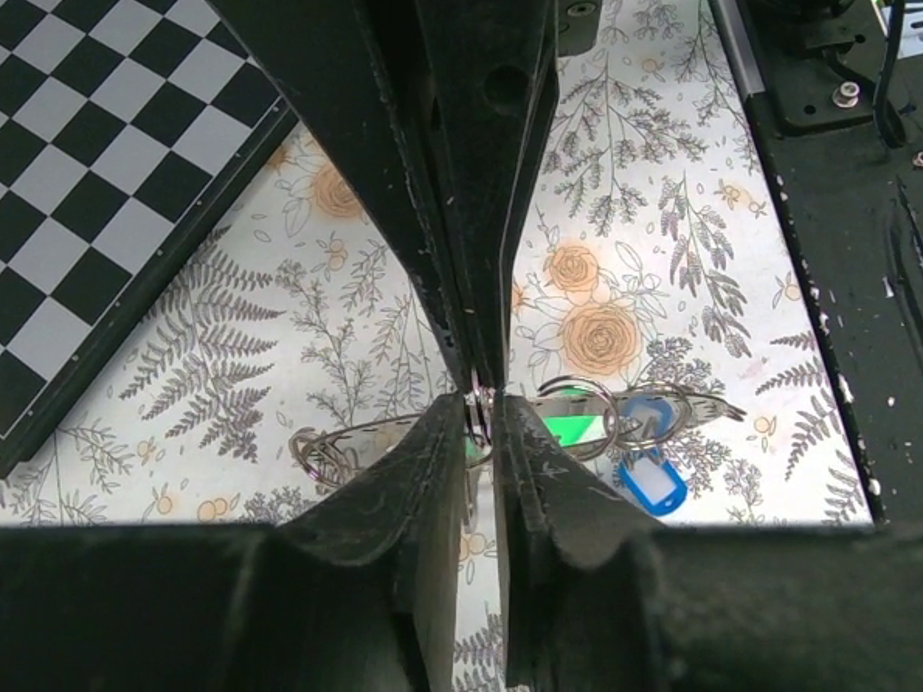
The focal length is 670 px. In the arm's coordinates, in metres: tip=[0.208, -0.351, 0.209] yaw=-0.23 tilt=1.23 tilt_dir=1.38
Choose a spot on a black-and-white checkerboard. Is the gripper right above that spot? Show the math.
Black-and-white checkerboard: pixel (58, 114)
Spot straight below the gripper: (528, 498)
Gap right in the picture ≈ -0.283 m
Gap up in the picture ≈ 0.230 m
Picture right, in the arm's axes = (cos(yaw), sin(yaw)) = (cos(-0.23), sin(-0.23)) = (0.974, -0.228)
Picture up, in the arm's axes = (-sin(yaw), cos(yaw)) = (0.228, 0.974)
Move = gap right · picture right + gap up · picture up = -0.283 · (0.974, -0.228) + 0.230 · (0.228, 0.974) = (-0.223, 0.289) m
Target = tip + move = (0.208, -0.351) + (-0.223, 0.289) = (-0.015, -0.062) m
Length of the move = √((-0.223)² + 0.289²) = 0.365 m
Lined up (within 0.02 m)? 0.365 ≥ 0.02, so no
